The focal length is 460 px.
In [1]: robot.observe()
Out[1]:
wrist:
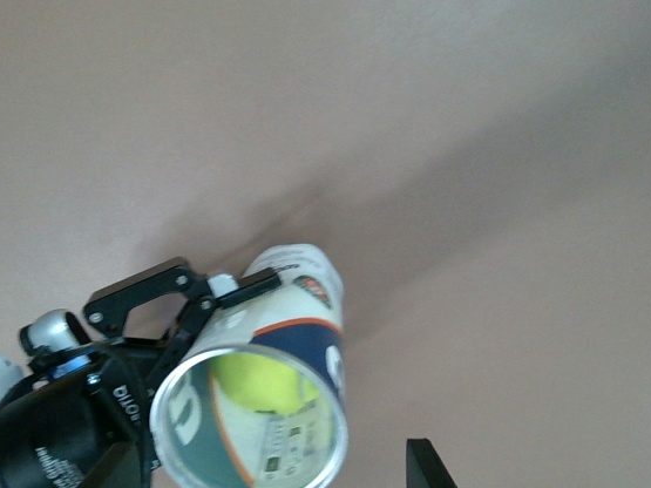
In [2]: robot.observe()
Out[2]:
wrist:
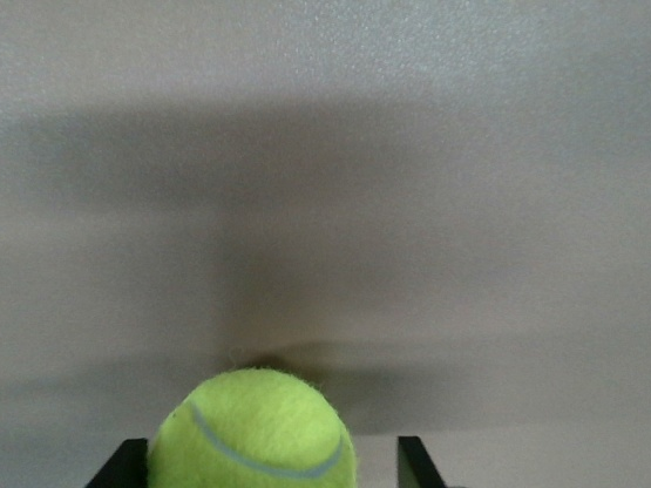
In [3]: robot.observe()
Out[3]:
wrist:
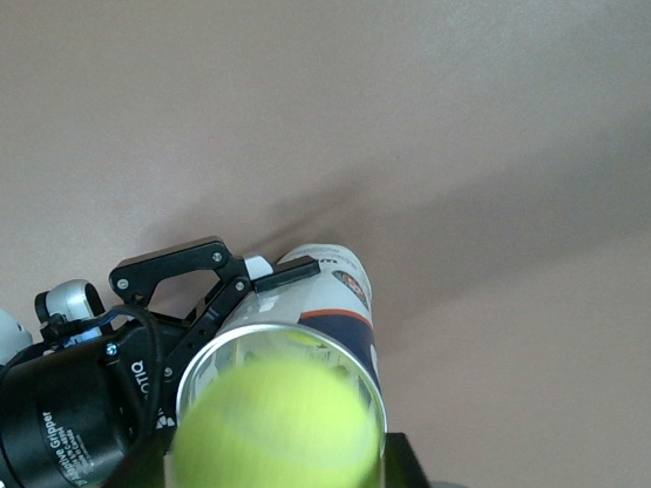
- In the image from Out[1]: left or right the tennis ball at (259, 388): left
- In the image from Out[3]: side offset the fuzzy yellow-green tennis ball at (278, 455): right: 0.003 meters
